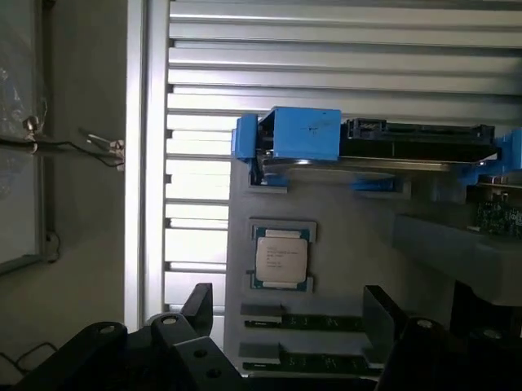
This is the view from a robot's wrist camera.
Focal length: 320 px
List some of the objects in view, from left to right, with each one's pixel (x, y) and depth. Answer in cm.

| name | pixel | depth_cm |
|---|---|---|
| green circuit board | [292, 322] | 27.1 |
| green circuit board | [357, 366] | 27.3 |
| green circuit board | [497, 217] | 23.3 |

